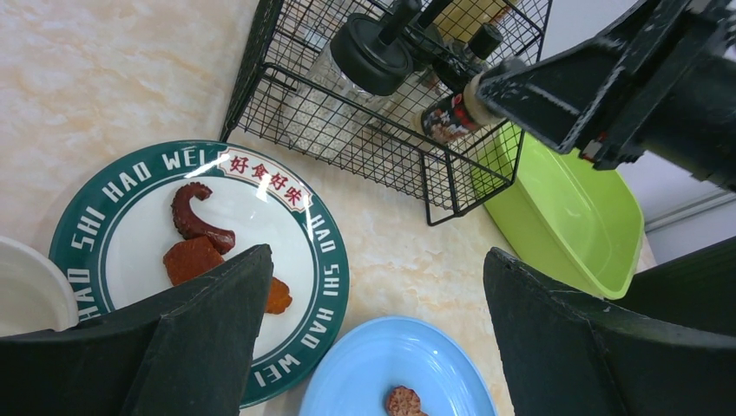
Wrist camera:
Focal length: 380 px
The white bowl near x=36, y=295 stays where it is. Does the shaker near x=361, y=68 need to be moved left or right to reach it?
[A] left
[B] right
[A] left
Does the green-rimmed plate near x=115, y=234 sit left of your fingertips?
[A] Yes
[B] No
[A] Yes
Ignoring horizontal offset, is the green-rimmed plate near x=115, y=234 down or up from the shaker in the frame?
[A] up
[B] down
[B] down
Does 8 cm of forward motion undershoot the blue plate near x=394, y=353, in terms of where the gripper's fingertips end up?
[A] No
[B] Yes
[A] No
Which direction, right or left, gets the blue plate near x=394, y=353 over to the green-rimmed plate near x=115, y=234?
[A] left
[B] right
[A] left
